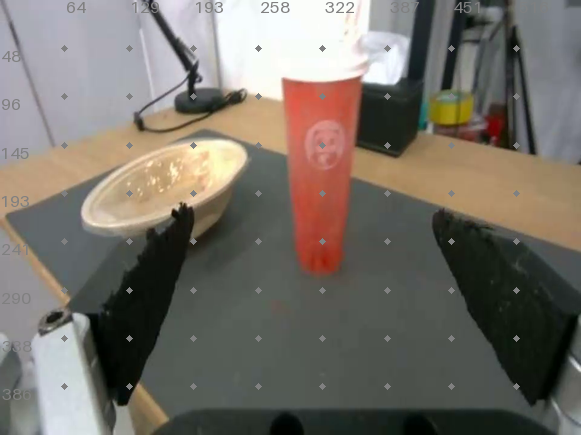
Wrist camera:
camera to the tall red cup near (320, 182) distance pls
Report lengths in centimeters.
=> Approx. 28.8 cm.
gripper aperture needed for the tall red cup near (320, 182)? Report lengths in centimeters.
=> Approx. 6.5 cm.
